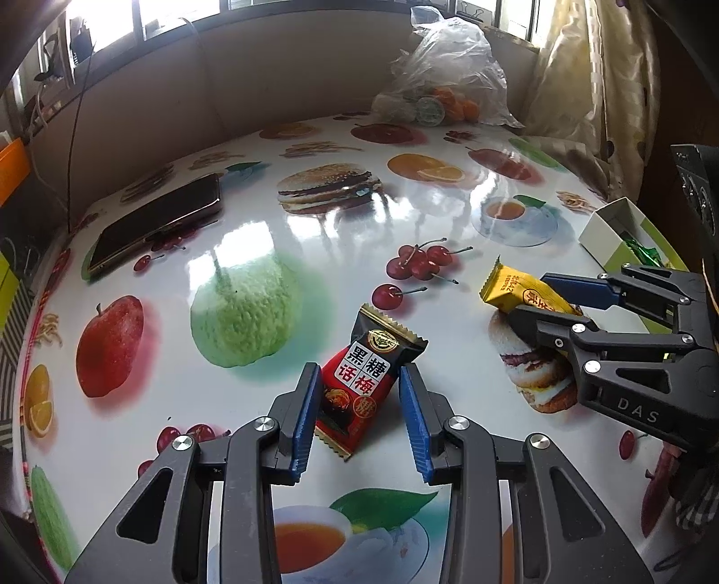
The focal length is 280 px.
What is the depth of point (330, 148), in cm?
28.4
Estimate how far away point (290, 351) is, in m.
0.141
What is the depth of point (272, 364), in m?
0.136
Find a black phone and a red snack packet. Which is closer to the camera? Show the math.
Black phone: at (191, 203), depth ≈ 21.2 cm
Red snack packet: at (360, 376), depth ≈ 11.8 cm
Comparison: 11.8 < 21.2
Closer to the camera: red snack packet
